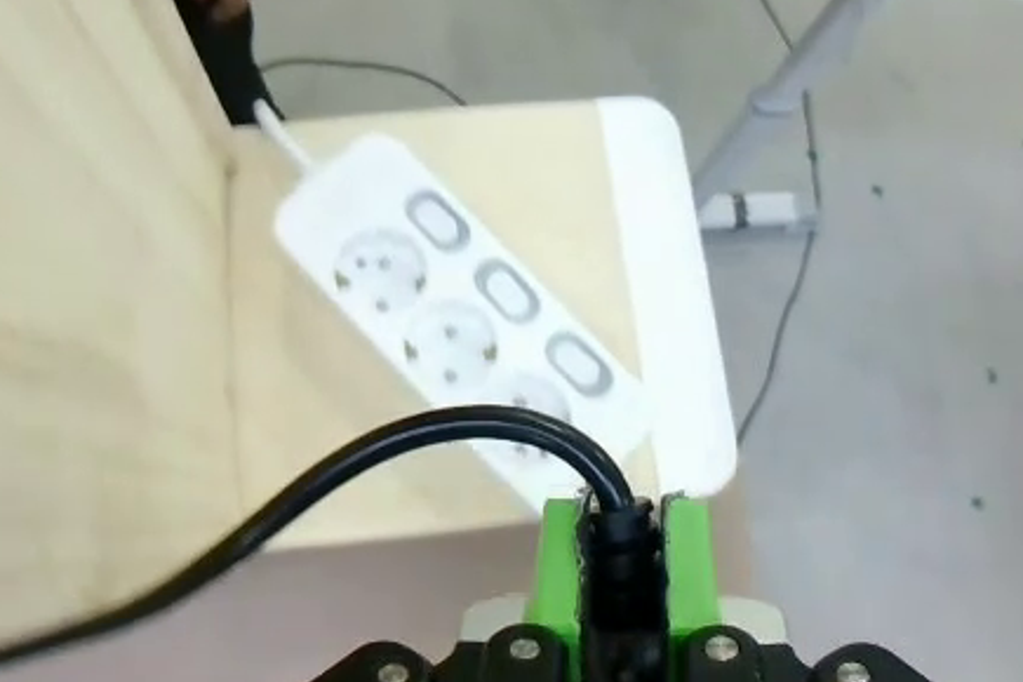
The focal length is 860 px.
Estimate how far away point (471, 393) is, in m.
0.341
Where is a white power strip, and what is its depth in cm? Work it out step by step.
Location: (448, 304)
Edge pixels: (402, 376), (518, 259)
Apparent span = √((518 - 402)² + (376 - 259)²) = 165 px
Actual span ≈ 6.9 cm
Distance from the camera = focal length × actual span / apparent span = 860 × 6.9 / 165 = 36.0 cm
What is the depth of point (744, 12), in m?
1.593
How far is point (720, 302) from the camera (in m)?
1.447
